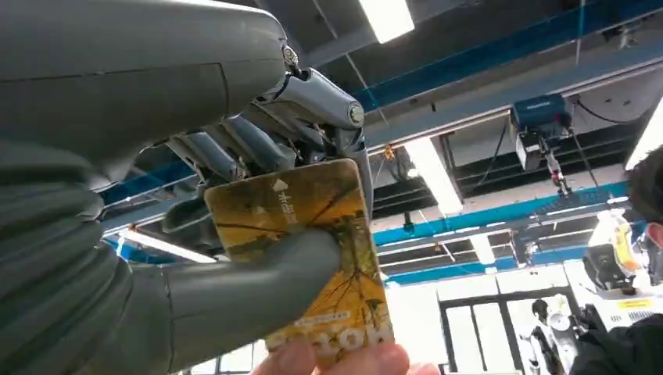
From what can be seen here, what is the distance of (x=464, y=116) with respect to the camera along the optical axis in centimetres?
263.4

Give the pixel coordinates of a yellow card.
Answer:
(356,294)

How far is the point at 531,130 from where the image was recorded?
2.06 metres

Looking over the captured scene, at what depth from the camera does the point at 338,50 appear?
2.38 meters
